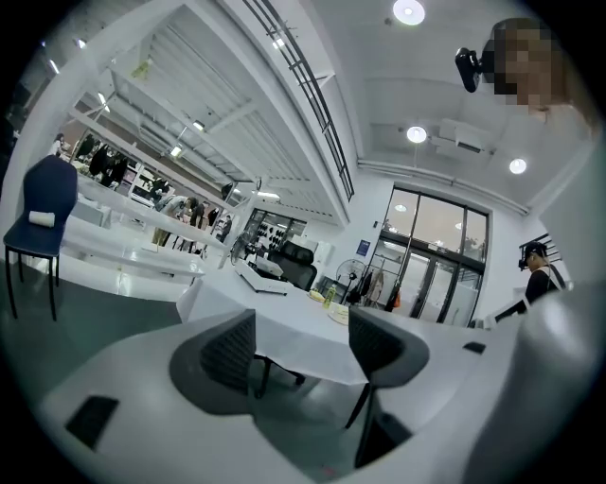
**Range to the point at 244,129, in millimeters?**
Approximately 2089 millimeters.

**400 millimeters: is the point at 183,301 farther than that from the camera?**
Yep.

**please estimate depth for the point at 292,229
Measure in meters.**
Approximately 5.490 meters.

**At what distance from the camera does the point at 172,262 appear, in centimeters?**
Approximately 117.6 centimeters.

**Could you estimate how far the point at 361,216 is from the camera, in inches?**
Approximately 173.2 inches.

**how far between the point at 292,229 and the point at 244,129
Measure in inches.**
Approximately 149.1 inches.

